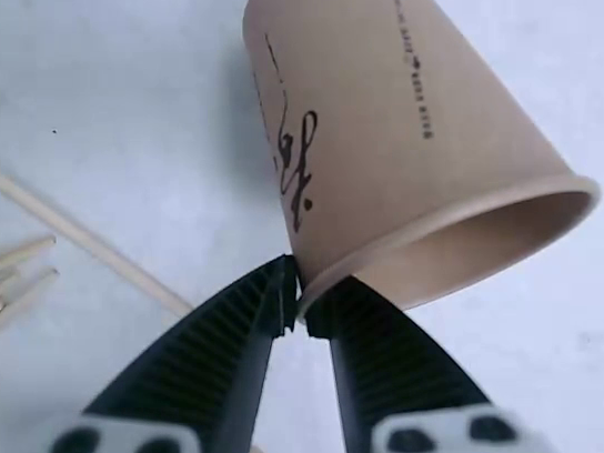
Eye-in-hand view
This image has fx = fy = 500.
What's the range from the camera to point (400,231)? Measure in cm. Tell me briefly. Looks like 9.5 cm.
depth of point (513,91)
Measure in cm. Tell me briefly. 18.5 cm, roughly.
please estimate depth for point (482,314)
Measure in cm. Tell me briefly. Depth: 21.9 cm.
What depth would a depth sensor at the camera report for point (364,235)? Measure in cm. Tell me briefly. 10.1 cm from the camera.
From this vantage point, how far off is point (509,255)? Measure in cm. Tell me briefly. About 14.5 cm from the camera.
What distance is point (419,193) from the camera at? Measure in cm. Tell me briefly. Around 9.6 cm.
